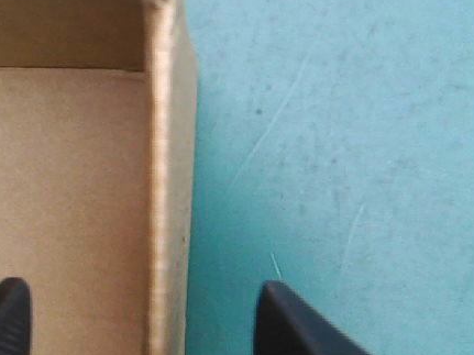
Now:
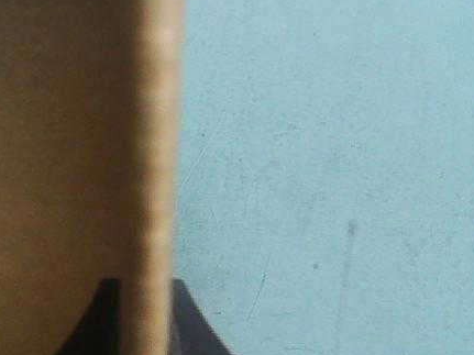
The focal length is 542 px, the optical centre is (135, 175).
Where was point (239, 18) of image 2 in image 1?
out of view
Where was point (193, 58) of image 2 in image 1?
out of view
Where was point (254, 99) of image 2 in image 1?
[367, 31]
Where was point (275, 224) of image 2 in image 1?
[400, 291]
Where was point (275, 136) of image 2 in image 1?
[409, 110]
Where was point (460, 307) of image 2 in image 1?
out of view
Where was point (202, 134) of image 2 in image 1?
[256, 113]
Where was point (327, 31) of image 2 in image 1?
out of view
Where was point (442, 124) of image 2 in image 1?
out of view
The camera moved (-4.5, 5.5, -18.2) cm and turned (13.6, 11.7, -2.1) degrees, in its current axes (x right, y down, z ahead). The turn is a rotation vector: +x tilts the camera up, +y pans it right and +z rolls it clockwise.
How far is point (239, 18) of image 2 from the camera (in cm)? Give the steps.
In image 1: out of view, so can't triangulate
Estimated depth ≈ 40.9 cm
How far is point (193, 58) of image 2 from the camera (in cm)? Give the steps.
In image 1: out of view, so can't triangulate
Estimated depth ≈ 39.8 cm
